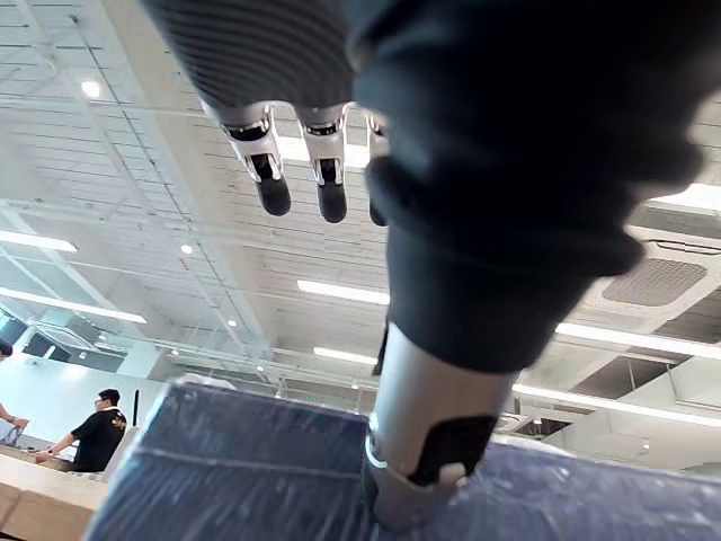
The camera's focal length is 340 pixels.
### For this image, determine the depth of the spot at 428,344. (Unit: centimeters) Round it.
6

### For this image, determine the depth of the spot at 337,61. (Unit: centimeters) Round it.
8

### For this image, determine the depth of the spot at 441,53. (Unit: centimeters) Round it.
4

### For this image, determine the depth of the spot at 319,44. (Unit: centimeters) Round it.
7

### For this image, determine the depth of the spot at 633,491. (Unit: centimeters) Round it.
8

